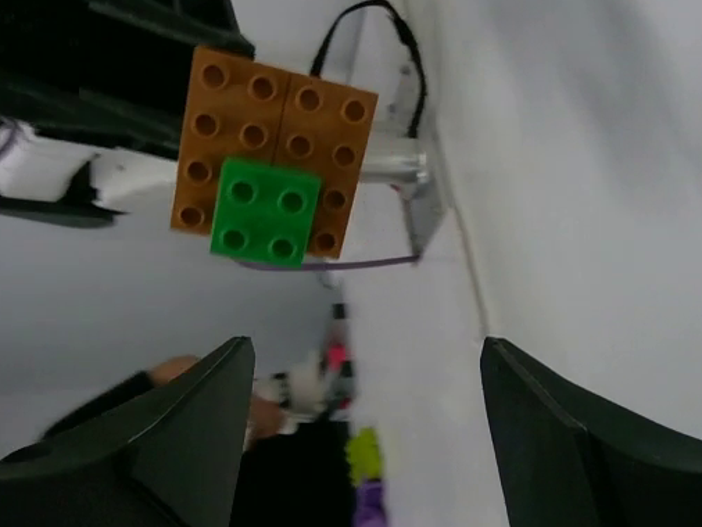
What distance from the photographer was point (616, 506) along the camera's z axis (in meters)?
0.07

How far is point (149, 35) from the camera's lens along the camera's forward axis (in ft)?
0.81

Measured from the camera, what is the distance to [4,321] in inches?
66.15

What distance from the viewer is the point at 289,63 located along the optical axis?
2.946ft

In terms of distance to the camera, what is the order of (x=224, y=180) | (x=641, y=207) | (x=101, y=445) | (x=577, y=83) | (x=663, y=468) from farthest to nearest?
(x=577, y=83)
(x=641, y=207)
(x=224, y=180)
(x=101, y=445)
(x=663, y=468)

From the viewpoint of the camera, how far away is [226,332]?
6.527 feet

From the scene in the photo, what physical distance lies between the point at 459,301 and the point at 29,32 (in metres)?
0.36

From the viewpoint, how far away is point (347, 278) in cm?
95.7

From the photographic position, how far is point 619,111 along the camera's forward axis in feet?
0.91

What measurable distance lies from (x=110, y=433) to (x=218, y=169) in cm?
12.1

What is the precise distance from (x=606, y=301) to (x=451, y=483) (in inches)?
11.30

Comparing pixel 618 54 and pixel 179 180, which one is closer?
pixel 179 180

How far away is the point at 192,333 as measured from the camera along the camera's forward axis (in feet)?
6.42

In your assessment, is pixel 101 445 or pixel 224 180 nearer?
pixel 101 445

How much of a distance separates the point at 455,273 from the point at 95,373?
2017mm

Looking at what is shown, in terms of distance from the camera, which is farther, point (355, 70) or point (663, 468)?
point (355, 70)

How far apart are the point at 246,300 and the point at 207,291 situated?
142 millimetres

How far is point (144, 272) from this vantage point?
1559mm

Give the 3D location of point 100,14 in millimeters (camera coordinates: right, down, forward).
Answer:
(-107, -106, 237)

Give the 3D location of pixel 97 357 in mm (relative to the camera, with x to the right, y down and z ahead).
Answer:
(-915, 339, 2007)

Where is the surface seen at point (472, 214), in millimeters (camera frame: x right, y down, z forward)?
(103, -42, 459)

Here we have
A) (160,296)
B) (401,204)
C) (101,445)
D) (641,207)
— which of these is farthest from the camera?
(160,296)

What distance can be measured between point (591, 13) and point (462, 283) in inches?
9.32
